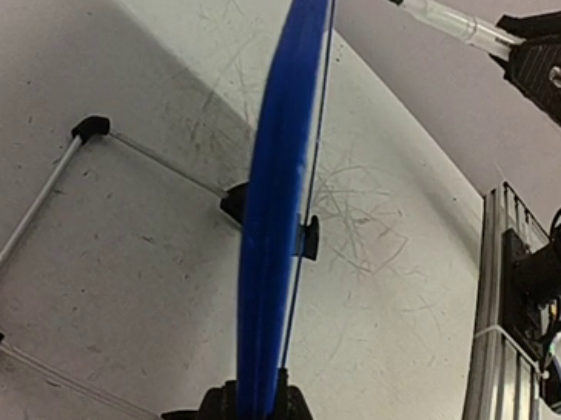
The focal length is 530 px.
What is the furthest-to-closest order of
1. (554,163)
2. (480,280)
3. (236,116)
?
1. (554,163)
2. (480,280)
3. (236,116)

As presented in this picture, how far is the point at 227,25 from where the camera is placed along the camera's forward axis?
48.1 cm

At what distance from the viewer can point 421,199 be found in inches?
21.96

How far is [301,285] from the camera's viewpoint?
35.3 cm

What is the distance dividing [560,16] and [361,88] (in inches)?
17.31

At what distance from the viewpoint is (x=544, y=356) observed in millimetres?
518

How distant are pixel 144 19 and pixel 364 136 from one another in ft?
0.86

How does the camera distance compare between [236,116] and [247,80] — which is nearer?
[236,116]

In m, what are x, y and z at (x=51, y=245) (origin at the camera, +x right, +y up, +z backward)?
(-0.113, -0.020, -0.243)

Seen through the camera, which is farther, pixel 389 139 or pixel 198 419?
pixel 389 139

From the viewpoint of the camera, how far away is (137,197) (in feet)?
0.98

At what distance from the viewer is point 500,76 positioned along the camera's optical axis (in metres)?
0.64

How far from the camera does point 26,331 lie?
0.21m

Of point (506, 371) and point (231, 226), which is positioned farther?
point (506, 371)

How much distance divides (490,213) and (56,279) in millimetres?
581

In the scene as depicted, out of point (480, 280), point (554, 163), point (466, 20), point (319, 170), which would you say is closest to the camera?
point (466, 20)

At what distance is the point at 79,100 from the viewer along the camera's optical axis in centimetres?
30.3

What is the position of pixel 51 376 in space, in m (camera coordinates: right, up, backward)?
(-0.099, -0.076, -0.210)

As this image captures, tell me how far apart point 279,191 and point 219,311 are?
24.5cm

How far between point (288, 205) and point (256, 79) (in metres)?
0.42

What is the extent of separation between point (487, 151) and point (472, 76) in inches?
4.31

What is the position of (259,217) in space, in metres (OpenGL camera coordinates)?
(-0.003, -0.001, -0.064)

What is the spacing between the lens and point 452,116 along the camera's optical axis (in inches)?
27.09
